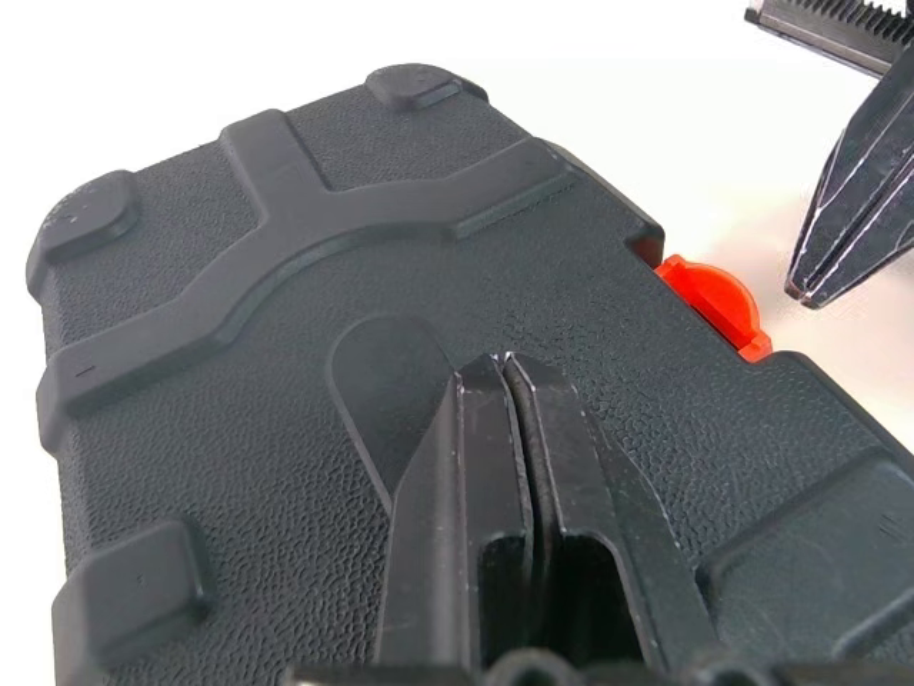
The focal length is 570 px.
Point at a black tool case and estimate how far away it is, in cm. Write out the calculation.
Position in the image: (373, 310)
Edges: (42, 381), (815, 366)
Size in the image = √((815 − 42)² + (381 − 366)²) = 773 px
Actual size ≈ 16.3 cm
Distance from the camera = focal length × actual size / size in the image = 570 × 16.3 / 773 = 12.0 cm
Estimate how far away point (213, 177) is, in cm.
16.8
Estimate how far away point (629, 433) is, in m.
0.10
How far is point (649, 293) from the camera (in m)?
0.12
